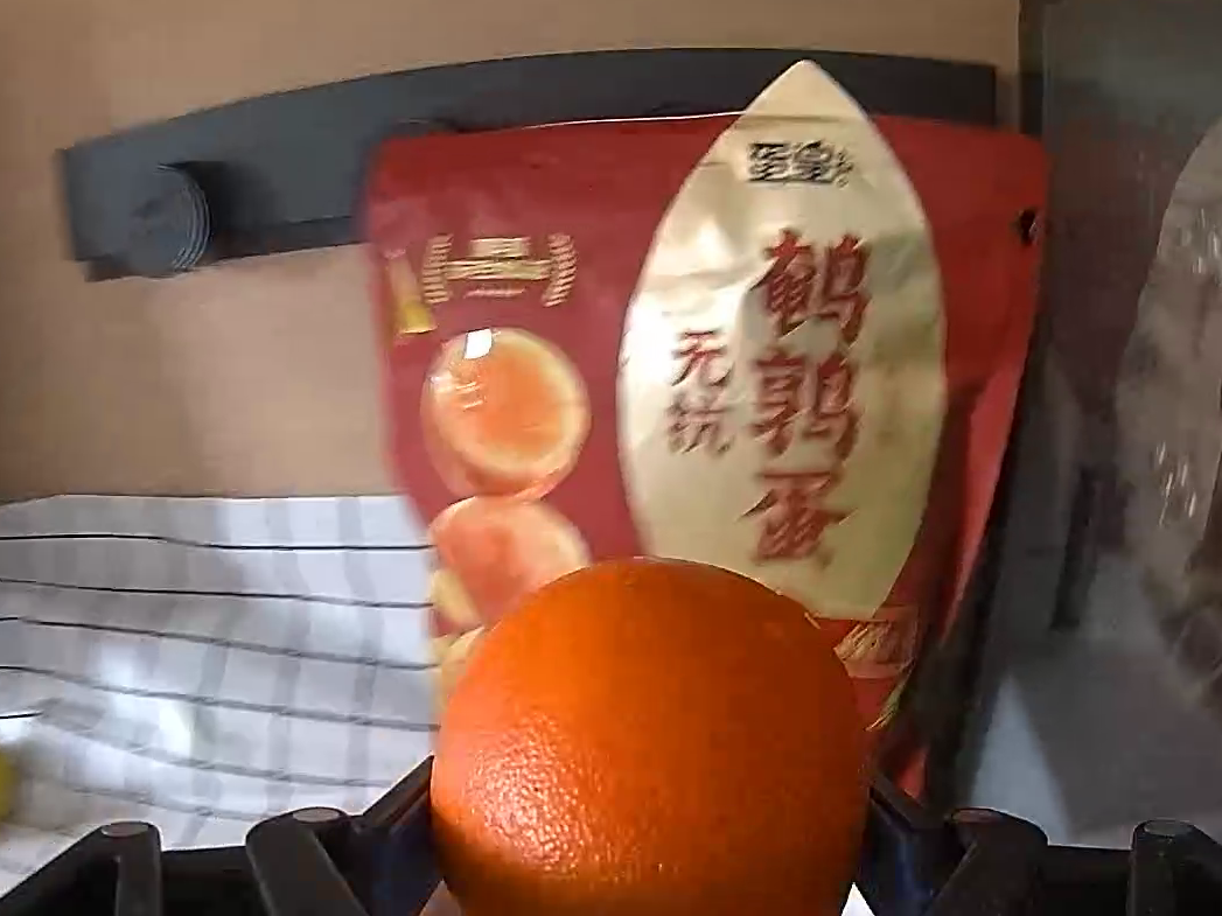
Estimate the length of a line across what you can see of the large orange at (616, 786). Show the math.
Physical size ≈ 5.5 cm
Edge pixels: (432, 786), (864, 786)
Size in the image = 864 - 432 = 432 px
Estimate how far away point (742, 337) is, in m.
0.301
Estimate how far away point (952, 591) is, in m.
0.333
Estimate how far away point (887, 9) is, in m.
0.319
